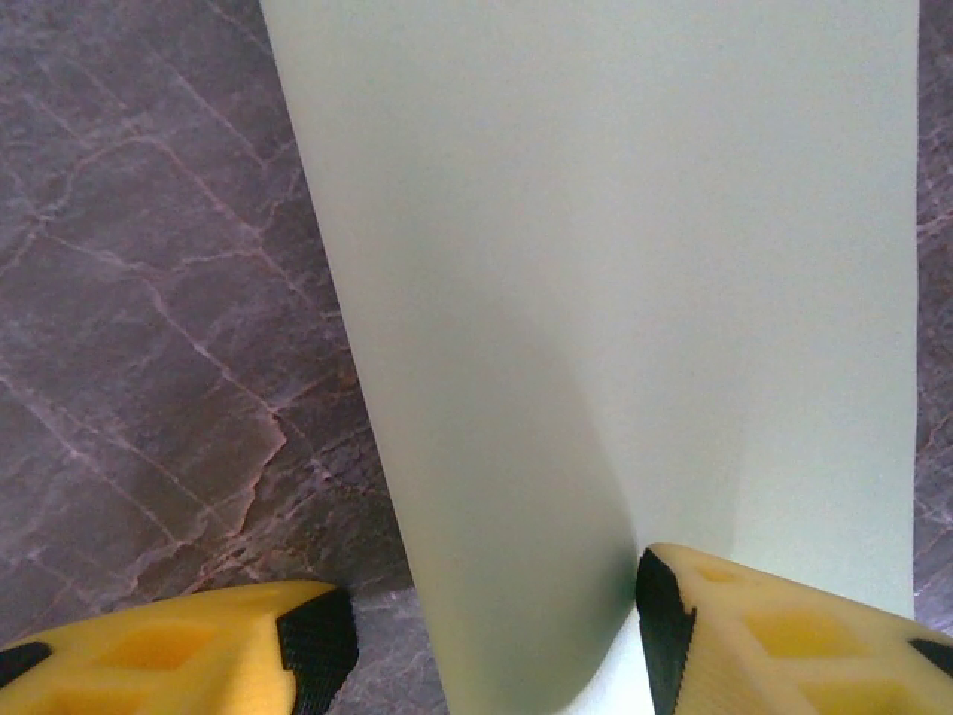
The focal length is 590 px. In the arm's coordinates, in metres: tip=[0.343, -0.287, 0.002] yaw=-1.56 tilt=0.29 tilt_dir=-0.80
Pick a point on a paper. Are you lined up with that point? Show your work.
Paper: at (626, 268)
Spot straight below the gripper: (476, 575)
Offset right in the image ≈ 0.022 m
Offset up in the image ≈ 0.048 m
Image right, in the arm's axes = (cos(yaw), sin(yaw)) = (cos(-1.56), sin(-1.56)) = (0.011, -1.000)
Image up, in the arm's axes = (-sin(yaw), cos(yaw)) = (1.000, 0.011)
Move = offset right · image right + offset up · image up = 0.022 · (0.011, -1.000) + 0.048 · (1.000, 0.011) = (0.048, -0.021) m
New position = tip + move = (0.343, -0.287) + (0.048, -0.021) = (0.391, -0.308) m
Length of the move = √(0.048² + (-0.021)²) = 0.052 m
Lined up (within 0.02 m)? 0.052 ≥ 0.02, so no
